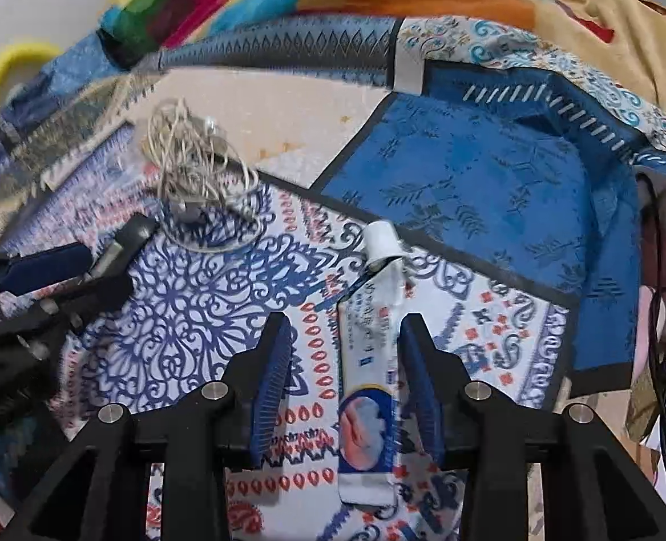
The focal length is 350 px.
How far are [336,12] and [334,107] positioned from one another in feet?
0.49

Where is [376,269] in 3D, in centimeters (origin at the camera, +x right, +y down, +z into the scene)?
(1.6, 0.0, 12.9)

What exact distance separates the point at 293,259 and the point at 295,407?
0.198ft

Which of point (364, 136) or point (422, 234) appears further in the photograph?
point (364, 136)

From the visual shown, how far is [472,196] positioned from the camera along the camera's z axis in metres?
0.15

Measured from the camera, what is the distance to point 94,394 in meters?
0.12

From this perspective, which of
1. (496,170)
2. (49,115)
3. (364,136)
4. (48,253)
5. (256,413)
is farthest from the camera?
(49,115)

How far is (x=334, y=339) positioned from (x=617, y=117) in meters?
0.25

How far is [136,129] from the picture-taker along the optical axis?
217 millimetres

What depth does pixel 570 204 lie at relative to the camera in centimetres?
14.6

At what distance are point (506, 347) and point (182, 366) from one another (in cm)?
12.2

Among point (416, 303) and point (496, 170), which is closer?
point (416, 303)

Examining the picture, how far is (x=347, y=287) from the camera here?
0.447ft

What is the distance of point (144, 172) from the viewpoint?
0.19 m

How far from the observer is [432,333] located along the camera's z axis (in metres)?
0.12

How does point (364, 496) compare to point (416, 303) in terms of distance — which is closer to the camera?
point (364, 496)

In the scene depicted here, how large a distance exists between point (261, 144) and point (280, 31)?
192 millimetres

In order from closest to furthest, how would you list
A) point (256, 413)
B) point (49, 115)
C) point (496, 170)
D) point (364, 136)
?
point (256, 413)
point (496, 170)
point (364, 136)
point (49, 115)

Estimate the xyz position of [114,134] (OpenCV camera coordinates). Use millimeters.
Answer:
(-169, -100, 219)

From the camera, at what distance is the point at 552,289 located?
0.12m

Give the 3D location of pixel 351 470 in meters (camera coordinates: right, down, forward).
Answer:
(0.005, 0.062, 0.096)

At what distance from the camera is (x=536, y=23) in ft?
0.65

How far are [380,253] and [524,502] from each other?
0.10 m
